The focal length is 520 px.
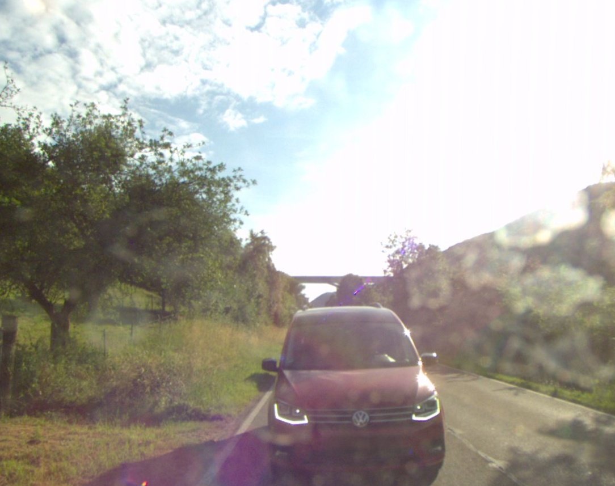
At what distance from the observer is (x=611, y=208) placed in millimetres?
18475

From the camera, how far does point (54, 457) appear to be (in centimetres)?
627

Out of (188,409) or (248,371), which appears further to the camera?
(248,371)

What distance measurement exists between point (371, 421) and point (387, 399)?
0.40 meters

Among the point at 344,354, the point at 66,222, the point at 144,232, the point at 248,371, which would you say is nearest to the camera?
the point at 344,354

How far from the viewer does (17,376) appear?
338 inches

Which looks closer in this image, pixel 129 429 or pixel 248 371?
pixel 129 429

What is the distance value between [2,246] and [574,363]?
1657cm

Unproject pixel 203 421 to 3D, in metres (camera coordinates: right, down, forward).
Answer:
(-1.85, 3.16, 8.77)

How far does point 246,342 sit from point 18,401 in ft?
53.9

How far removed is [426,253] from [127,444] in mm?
58578

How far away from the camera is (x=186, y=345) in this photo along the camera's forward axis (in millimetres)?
19195

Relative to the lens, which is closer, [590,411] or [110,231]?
[590,411]

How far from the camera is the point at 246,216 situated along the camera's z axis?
39.7ft

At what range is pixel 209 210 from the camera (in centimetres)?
1356

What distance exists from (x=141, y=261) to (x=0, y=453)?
6.78 meters

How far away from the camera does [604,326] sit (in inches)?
711

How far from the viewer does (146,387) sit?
9870mm

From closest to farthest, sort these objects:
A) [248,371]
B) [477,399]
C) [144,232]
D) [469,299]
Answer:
[477,399] → [144,232] → [248,371] → [469,299]

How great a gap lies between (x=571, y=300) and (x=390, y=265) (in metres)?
41.0

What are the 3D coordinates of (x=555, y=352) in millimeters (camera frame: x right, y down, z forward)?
(8699, 3867, 17639)

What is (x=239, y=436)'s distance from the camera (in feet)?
25.0

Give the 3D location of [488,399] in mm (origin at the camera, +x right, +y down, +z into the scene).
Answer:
(3886, 3368, 10649)
